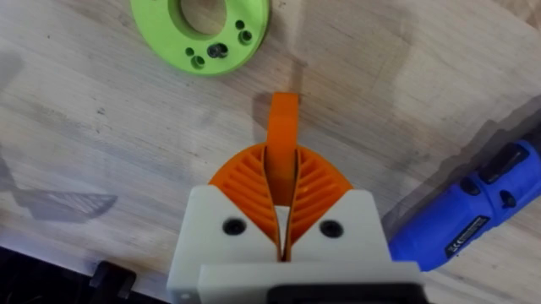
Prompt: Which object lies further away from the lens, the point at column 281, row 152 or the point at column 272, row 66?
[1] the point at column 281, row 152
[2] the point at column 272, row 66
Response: [2] the point at column 272, row 66

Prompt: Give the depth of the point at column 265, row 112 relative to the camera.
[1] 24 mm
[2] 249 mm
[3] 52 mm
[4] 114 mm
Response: [2] 249 mm

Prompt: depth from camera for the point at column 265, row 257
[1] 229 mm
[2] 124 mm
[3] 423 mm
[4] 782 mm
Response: [2] 124 mm

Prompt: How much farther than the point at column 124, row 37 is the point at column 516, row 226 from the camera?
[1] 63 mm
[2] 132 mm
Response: [1] 63 mm

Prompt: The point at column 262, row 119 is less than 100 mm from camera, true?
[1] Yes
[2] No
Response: [2] No

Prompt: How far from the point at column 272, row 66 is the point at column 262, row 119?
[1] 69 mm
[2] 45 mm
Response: [2] 45 mm

